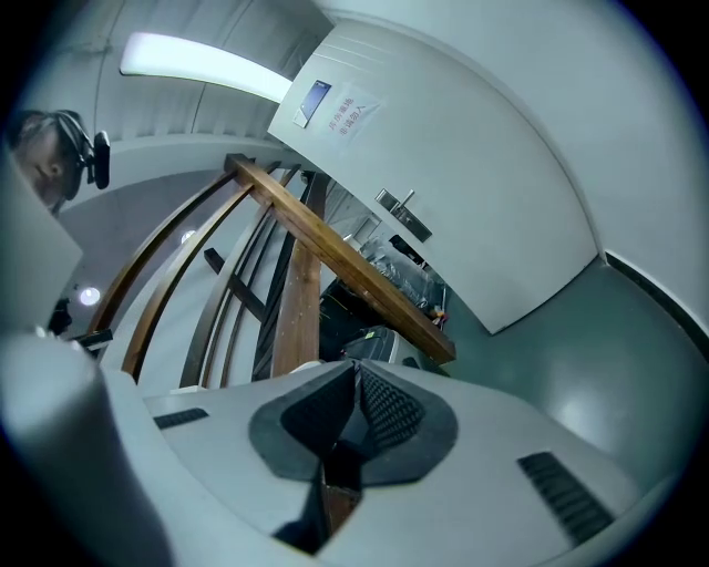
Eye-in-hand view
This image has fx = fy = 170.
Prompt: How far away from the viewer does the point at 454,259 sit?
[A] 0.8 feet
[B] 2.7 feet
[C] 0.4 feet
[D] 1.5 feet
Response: B

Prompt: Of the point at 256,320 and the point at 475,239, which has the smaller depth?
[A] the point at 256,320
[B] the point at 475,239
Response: B

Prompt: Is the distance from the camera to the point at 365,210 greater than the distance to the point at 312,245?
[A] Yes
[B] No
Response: A

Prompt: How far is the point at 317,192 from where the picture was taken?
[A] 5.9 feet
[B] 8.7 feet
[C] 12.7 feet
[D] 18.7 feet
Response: A

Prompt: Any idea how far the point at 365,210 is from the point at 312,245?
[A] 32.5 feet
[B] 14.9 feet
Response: B

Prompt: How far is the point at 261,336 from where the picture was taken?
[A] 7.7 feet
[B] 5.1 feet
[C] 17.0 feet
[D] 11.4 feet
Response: B

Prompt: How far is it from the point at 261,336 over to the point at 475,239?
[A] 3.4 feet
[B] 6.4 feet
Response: B

